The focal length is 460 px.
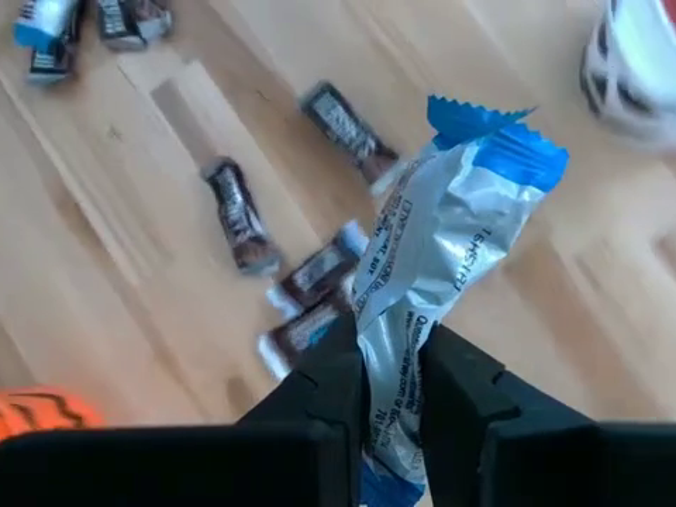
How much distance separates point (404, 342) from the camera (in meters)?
0.09

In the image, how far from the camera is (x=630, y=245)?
30.2 centimetres

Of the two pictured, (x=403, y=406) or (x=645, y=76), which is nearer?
(x=403, y=406)

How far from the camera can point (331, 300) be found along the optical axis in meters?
0.31

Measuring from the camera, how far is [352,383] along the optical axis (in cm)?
7.0

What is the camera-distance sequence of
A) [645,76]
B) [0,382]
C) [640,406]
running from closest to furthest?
1. [645,76]
2. [640,406]
3. [0,382]

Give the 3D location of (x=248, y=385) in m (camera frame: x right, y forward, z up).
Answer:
(-0.062, 0.316, -0.091)

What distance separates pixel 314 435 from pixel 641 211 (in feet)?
1.12

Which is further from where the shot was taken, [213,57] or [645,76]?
[213,57]

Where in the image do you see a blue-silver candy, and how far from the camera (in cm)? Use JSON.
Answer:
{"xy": [455, 241], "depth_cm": 8.6}

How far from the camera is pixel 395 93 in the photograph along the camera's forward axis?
322 mm

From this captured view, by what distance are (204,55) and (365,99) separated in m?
0.12

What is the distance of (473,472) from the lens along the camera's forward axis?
2.48 inches

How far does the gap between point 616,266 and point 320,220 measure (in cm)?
20.4

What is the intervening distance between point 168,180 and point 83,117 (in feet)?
0.27

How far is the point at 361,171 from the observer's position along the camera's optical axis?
313 mm

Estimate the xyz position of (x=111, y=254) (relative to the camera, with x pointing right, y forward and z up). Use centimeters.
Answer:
(-16.2, 33.0, -0.1)

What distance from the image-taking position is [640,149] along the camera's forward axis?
306mm
